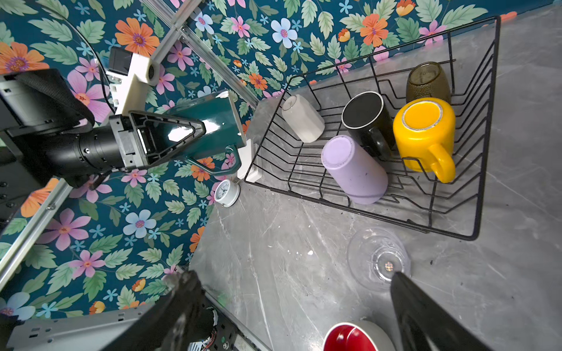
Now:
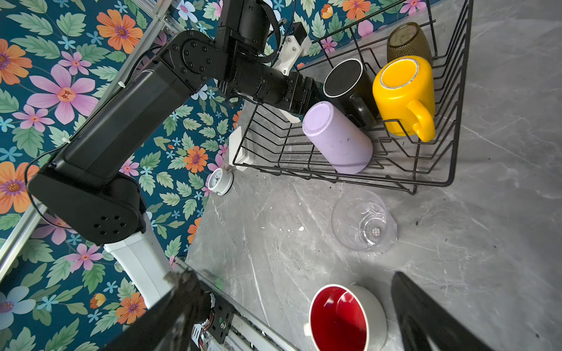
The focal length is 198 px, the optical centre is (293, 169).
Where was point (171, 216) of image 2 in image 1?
[175, 224]
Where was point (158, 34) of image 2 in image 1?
[174, 43]
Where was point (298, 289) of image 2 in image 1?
[306, 316]
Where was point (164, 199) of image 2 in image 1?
[169, 207]
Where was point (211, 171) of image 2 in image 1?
[217, 180]
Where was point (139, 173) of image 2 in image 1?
[146, 180]
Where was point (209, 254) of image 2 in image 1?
[212, 268]
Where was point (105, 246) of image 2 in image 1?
moved
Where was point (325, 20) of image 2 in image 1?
[341, 43]
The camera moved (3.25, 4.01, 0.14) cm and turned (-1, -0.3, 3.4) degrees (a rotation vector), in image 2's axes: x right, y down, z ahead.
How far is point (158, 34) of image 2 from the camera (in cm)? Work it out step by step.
Match in image 1: (174, 43)
Lens distortion: small, but non-square pixels can throw off triangulation
Estimated depth ≈ 70.5 cm
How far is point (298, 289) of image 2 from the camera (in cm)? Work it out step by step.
Match in image 1: (306, 316)
Lens distortion: small, but non-square pixels can throw off triangulation
Estimated depth ≈ 39.3 cm
